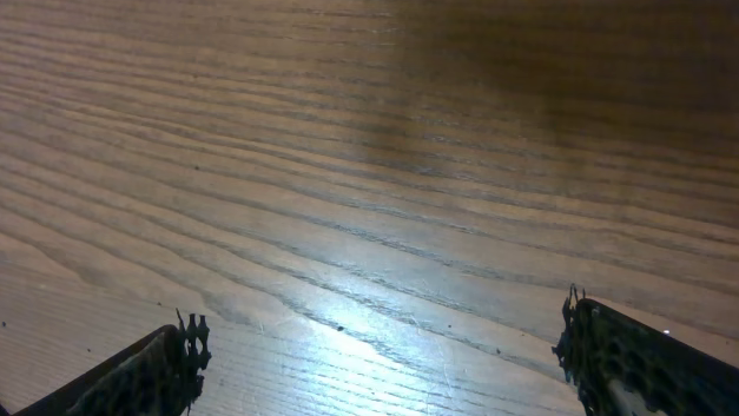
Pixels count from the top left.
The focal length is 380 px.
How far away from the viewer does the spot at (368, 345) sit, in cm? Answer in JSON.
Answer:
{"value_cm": 18.0}
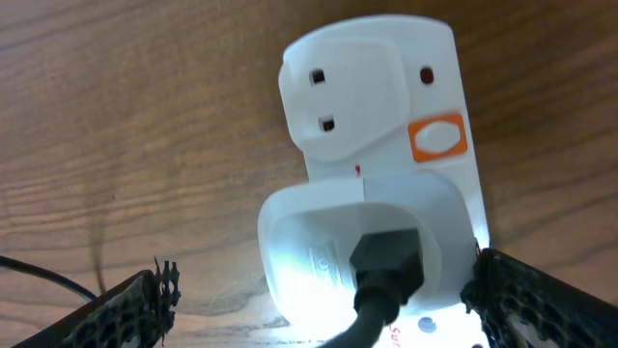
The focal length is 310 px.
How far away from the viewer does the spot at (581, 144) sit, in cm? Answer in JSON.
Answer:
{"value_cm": 12.7}
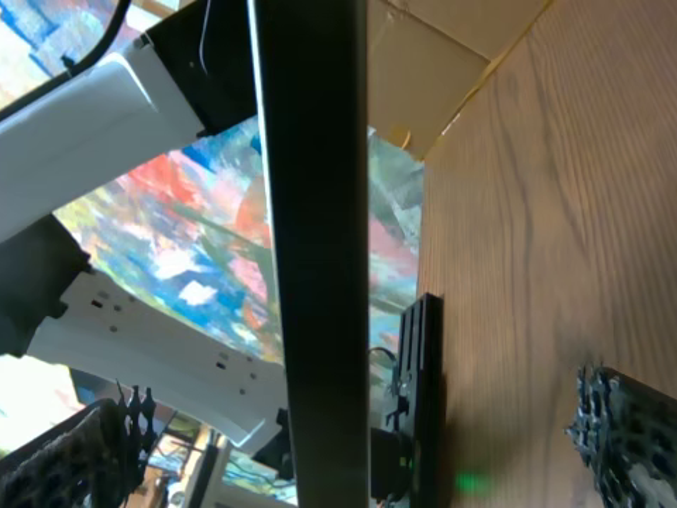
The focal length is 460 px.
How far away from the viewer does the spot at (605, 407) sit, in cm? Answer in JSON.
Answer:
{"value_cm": 8.1}
